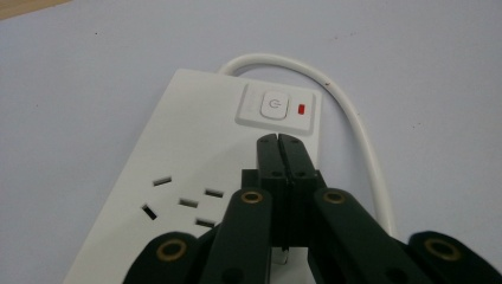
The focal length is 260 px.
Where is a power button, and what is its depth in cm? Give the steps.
Location: (276, 99)
Opposite edges: (263, 102), (286, 107)
Size in pixels = sqrt((286 - 263)^2 + (107 - 102)^2) = 24 px
True size: about 1.2 cm
Distance from the camera = focal length * true size / size in pixels = 260 * 1.2 / 24 = 13.0 cm
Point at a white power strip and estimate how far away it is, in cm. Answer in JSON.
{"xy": [218, 110], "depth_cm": 13.3}
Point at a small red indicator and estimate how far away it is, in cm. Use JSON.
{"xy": [300, 105], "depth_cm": 13.4}
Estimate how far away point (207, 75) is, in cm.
14.7
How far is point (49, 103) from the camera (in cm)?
16.5
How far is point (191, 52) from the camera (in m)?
0.194
